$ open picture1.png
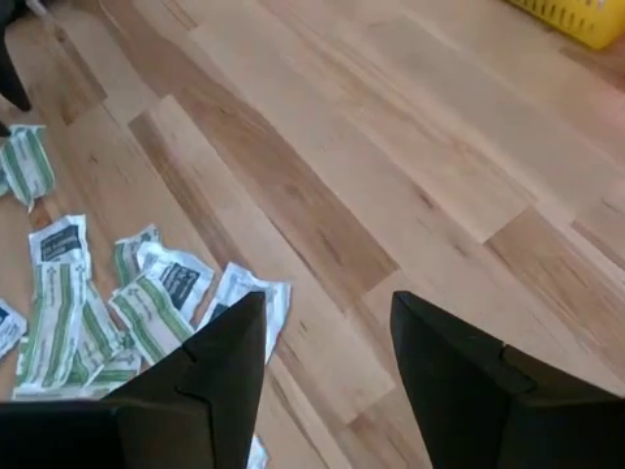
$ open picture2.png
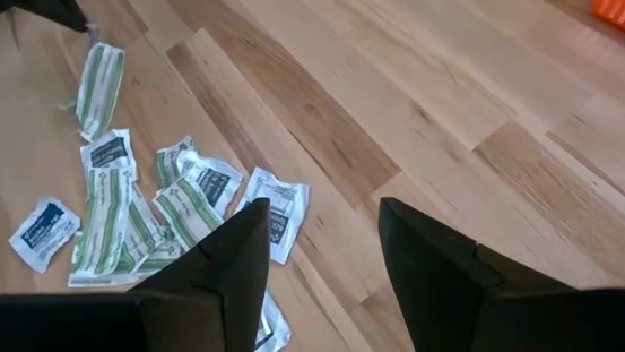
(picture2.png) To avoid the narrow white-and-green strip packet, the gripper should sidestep right.
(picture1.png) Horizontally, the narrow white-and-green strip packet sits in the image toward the left.
